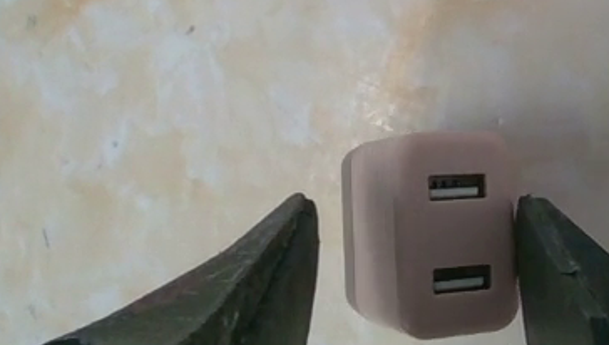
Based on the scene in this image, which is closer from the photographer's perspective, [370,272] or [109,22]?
[370,272]

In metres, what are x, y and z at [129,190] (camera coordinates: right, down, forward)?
(-0.059, 0.005, 0.268)

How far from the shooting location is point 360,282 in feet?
0.506

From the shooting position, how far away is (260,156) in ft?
0.747

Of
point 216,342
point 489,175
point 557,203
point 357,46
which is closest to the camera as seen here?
point 216,342

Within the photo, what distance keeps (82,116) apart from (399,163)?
171 millimetres

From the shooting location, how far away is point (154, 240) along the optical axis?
26.2 centimetres

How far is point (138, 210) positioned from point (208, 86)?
0.055 metres

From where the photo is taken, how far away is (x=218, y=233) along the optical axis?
0.794 ft

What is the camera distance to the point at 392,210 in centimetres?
14.2

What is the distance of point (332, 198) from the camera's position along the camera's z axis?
0.212 metres

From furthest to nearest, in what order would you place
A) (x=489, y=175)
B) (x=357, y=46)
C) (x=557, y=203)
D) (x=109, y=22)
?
(x=109, y=22), (x=357, y=46), (x=557, y=203), (x=489, y=175)

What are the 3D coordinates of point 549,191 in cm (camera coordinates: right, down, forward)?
(5.9, 0.5, 16.9)

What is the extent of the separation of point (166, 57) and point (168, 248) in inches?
2.51

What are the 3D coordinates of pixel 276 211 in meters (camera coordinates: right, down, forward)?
(-0.004, 0.007, 0.132)

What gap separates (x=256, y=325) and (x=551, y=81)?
0.101 m

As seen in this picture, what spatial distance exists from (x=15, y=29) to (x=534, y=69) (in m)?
0.216

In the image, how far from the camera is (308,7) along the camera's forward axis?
21.0 centimetres

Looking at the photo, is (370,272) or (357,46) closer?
(370,272)

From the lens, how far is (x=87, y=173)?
282 mm

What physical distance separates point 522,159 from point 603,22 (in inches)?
1.52

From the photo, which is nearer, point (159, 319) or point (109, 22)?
point (159, 319)

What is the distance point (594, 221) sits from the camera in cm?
16.2
